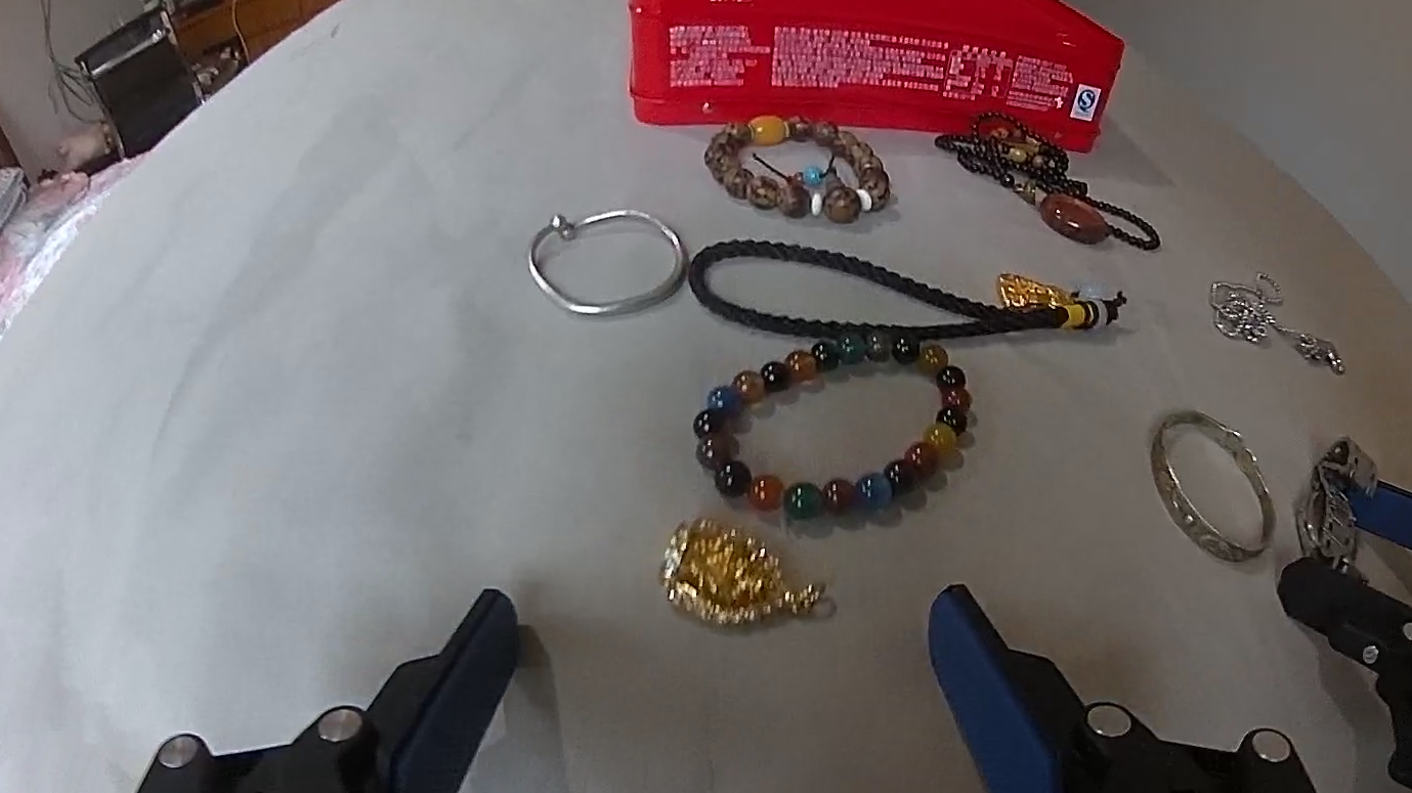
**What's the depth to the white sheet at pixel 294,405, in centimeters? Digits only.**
14.6

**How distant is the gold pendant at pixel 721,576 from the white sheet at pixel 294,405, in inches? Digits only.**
5.0

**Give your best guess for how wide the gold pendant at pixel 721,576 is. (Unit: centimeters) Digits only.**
1.8

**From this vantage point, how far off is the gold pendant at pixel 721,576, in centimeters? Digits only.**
11.8

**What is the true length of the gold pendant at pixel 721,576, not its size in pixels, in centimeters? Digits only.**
3.0

